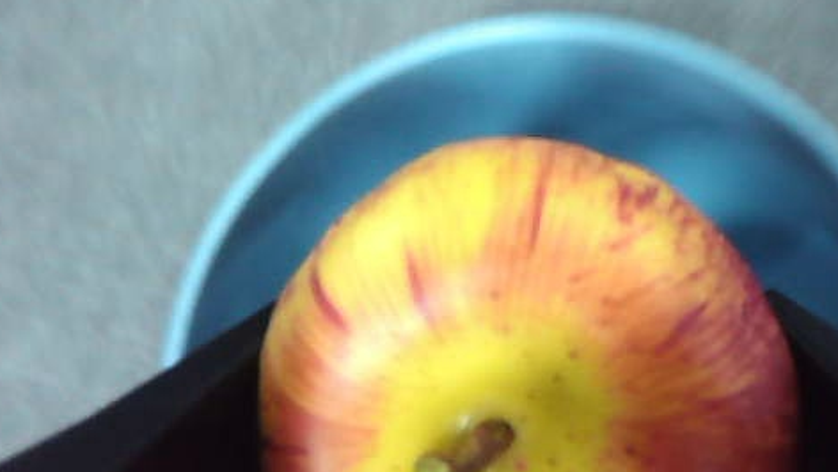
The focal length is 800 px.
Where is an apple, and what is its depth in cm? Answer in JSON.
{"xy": [522, 357], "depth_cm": 8.3}
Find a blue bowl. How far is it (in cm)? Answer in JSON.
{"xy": [632, 91], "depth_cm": 14.9}
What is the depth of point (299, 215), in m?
0.148
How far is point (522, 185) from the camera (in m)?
0.088
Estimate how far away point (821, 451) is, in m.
0.099
